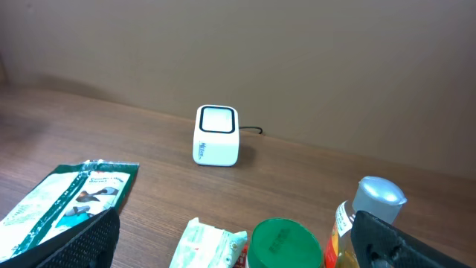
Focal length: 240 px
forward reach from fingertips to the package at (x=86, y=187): 22 centimeters
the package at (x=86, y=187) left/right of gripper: Left
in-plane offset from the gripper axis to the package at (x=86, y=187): Left by 22 centimeters; down by 15 centimeters
